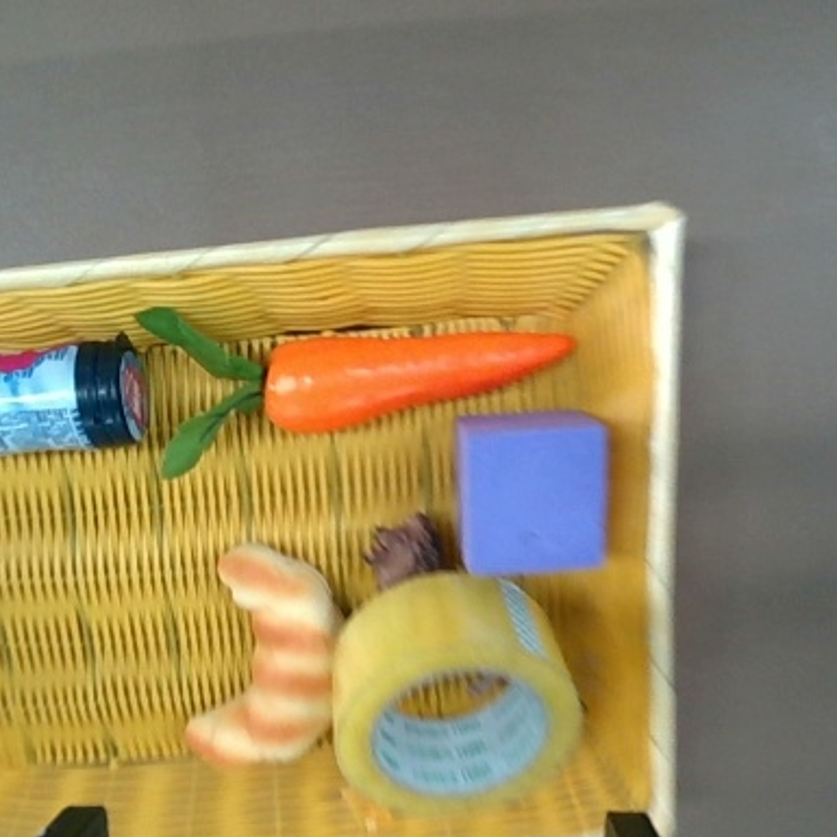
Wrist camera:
If y increases upward from the bottom of the image, is the y of the striped croissant minus the y of the carrot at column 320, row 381 negative or positive?
[A] negative
[B] positive
=> [A]
Suppose the gripper grabbed at its current spot and missed the purple block at column 533, row 468; from the camera's view, was the purple block at column 533, row 468 to the left or right of the miss?
[A] right
[B] left
=> [A]
To pass between the striped croissant and the tape without going around either, which side of the tape should the fingers skim past, right or left?
[A] left
[B] right
=> [A]
Looking at a transparency of this image from the side where it reads correctly, is the yellow basket at column 20, row 620 to the right or left?
[A] right
[B] left
=> [B]
One statement says the striped croissant is right of the image centre; another says it is left. Which should be rejected, the first or the second?
[A] the first
[B] the second
=> [A]
If columns are counted from the image's left edge, is the purple block at column 533, row 468's column number minus the carrot's negative or positive?
[A] negative
[B] positive
=> [B]
